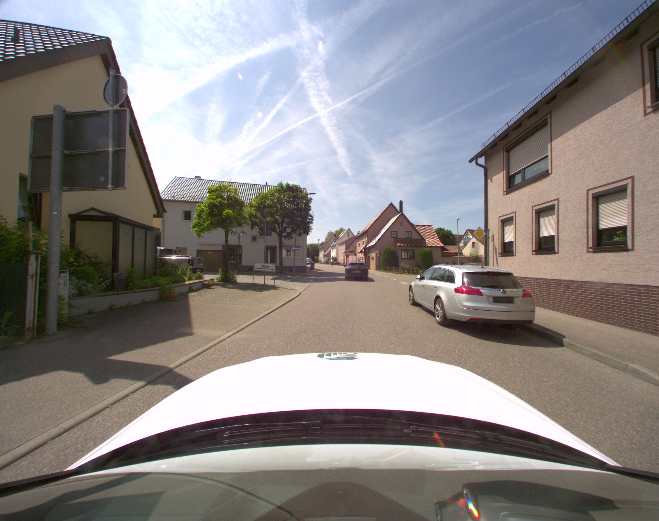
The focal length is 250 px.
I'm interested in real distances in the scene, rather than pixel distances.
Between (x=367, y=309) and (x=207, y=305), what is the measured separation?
16.2ft

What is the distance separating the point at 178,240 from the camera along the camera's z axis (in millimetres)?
22828

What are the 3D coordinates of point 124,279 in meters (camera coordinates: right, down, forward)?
(-6.12, 0.59, 7.20)

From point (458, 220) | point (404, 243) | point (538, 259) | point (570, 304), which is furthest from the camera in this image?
point (404, 243)

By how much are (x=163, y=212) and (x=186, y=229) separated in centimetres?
1177

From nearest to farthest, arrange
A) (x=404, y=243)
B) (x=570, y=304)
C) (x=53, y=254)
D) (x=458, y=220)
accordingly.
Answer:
(x=53, y=254), (x=570, y=304), (x=458, y=220), (x=404, y=243)

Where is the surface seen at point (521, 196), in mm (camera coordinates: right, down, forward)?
(6592, -2166, 8673)

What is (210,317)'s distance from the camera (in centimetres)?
633

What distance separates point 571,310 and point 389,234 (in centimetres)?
2851

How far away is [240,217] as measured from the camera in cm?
1427

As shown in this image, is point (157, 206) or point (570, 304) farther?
point (157, 206)

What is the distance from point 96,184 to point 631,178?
1105 centimetres

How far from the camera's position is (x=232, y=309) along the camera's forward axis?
7.31 m

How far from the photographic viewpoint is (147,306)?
7205 mm

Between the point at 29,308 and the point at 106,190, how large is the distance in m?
2.39

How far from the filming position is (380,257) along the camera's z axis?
1356 inches

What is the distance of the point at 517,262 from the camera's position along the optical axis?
28.9ft

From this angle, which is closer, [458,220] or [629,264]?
[629,264]

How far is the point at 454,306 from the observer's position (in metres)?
5.43

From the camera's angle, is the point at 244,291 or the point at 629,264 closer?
the point at 629,264

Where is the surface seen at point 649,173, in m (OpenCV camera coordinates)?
(6.41, -1.72, 5.01)

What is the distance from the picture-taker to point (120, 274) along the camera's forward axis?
725cm

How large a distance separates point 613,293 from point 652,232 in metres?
1.48
